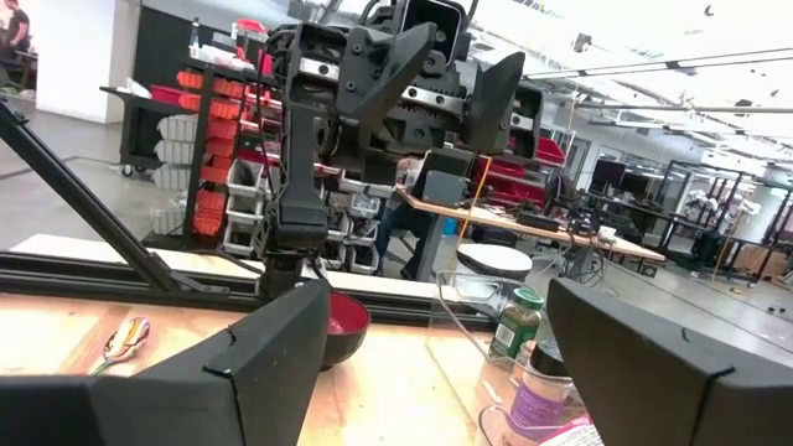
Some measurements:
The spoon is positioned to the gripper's left.
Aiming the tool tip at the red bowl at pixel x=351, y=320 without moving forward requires 7.1 cm to the left and 23.2 cm down.
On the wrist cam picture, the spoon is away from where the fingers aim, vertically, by 20.5 cm down.
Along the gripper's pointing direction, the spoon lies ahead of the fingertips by 24.9 cm.
